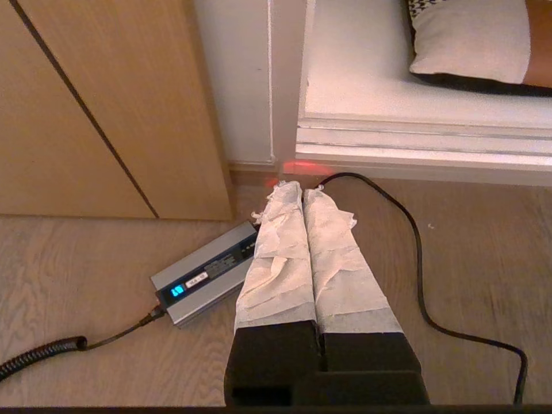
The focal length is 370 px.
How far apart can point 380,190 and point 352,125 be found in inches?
6.15

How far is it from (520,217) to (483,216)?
7.9cm

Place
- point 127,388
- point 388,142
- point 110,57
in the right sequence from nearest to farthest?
point 110,57
point 127,388
point 388,142

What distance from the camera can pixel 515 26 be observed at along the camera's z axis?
2.539 ft

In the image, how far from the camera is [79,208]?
731 mm

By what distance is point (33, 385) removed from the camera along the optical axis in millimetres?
646

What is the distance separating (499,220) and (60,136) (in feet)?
2.78

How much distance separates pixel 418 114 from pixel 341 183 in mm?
224

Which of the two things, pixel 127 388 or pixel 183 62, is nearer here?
pixel 183 62

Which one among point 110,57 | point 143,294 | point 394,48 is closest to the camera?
point 110,57

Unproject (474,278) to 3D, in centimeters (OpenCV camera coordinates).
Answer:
(39.2, 14.2, 75.3)

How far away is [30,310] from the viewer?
0.70 metres

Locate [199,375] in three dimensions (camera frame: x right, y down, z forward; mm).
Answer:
(-138, 302, 659)

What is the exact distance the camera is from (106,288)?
72.4 cm

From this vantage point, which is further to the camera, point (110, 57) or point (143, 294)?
point (143, 294)

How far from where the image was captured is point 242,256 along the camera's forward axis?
2.325 ft

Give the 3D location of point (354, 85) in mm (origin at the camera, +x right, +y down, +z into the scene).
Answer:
(177, -278, 866)

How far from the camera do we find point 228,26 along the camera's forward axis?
504 mm

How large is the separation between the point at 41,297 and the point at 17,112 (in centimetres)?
40.2

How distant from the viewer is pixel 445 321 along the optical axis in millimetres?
714

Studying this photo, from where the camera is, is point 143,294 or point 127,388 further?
point 143,294

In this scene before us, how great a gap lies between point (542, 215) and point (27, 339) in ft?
3.52

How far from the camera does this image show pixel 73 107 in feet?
1.55
